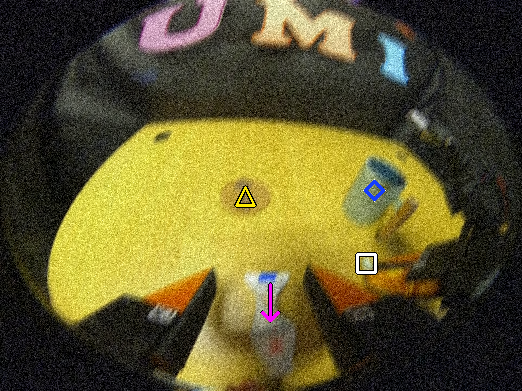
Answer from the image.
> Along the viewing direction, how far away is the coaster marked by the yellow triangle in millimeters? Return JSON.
{"answer_mm": 277}
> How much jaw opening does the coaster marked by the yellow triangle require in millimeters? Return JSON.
{"answer_mm": 82}
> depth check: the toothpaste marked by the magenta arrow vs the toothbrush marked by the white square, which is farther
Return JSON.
{"answer": "toothbrush"}
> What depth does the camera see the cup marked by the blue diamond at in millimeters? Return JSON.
{"answer_mm": 201}
